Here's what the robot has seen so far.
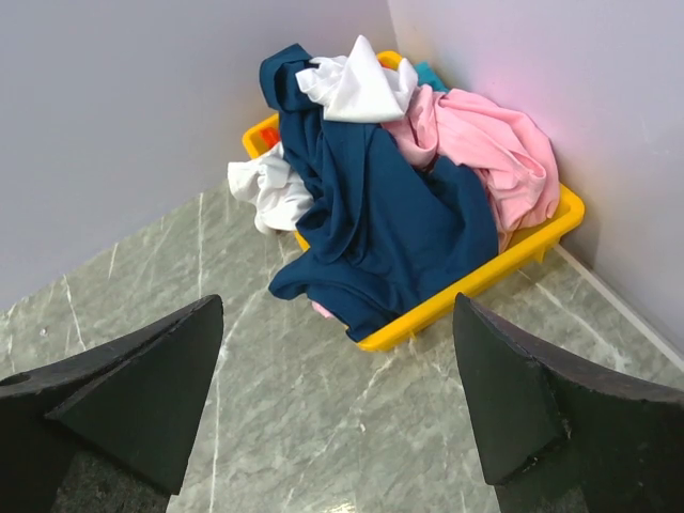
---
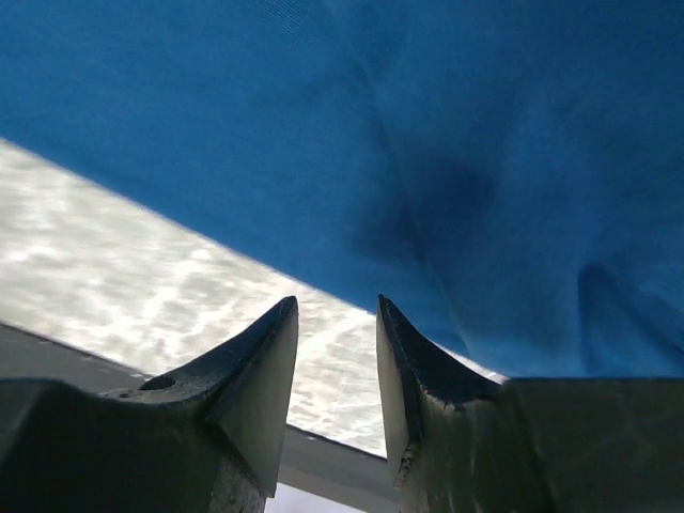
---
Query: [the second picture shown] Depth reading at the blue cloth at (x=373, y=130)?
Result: 13.7 cm
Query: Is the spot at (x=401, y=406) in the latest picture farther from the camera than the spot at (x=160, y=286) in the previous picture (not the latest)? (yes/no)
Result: No
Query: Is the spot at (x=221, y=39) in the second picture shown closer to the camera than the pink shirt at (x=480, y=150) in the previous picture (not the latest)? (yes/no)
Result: Yes
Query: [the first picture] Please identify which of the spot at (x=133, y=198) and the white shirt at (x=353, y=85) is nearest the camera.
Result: The white shirt at (x=353, y=85)
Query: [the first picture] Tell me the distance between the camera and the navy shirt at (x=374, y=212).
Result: 40.4 cm
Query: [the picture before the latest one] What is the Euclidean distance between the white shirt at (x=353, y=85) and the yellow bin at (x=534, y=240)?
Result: 22.9 cm
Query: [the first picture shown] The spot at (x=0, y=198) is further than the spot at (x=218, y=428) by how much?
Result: 9.0 cm
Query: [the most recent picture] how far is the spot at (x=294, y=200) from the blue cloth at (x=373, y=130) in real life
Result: 4.5 cm
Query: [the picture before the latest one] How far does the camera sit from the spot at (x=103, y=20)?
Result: 44.5 cm
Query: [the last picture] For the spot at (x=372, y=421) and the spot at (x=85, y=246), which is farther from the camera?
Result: The spot at (x=372, y=421)
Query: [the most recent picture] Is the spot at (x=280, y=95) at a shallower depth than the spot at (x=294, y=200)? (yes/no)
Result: Yes
